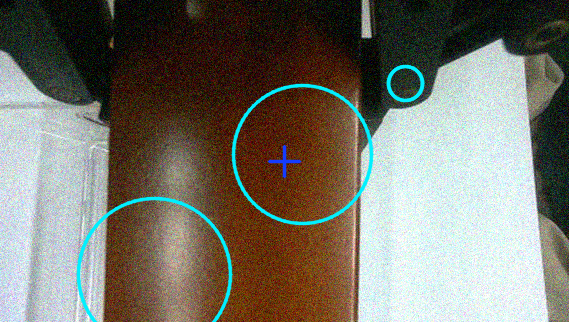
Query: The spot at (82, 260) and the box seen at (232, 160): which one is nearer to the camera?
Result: The closer one is the box seen at (232, 160).
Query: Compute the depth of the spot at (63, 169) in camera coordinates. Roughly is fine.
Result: The camera is 20 cm from the spot at (63, 169).
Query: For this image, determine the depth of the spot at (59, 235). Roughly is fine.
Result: The spot at (59, 235) sits about 20 cm away.
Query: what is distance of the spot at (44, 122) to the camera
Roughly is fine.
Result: The camera is 20 cm from the spot at (44, 122).
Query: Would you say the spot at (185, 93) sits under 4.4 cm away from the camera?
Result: no
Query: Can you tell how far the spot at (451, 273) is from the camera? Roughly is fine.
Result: Estimated at 20 cm.
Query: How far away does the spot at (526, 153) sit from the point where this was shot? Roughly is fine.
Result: Roughly 21 cm from the viewpoint.
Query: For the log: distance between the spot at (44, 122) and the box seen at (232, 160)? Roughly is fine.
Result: About 21 cm.
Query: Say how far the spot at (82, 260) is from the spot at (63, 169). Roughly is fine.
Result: Somewhere around 6 cm.
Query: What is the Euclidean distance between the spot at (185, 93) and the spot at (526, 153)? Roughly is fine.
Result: Somewhere around 25 cm.
